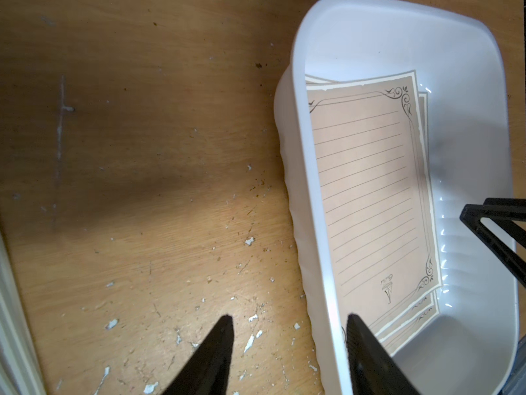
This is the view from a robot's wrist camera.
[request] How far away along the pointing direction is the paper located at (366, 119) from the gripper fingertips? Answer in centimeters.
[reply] 17.2 cm
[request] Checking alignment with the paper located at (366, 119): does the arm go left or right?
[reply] right
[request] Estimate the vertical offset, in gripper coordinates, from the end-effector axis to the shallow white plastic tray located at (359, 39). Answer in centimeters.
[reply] up by 11.4 cm
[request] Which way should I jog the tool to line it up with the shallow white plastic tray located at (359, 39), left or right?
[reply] right
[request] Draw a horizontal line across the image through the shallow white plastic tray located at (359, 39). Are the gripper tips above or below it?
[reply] below
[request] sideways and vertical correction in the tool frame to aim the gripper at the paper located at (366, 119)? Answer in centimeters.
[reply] right by 8.3 cm / up by 5.4 cm
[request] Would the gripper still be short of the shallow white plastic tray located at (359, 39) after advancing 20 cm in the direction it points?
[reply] no
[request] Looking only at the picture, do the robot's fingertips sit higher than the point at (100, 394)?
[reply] yes
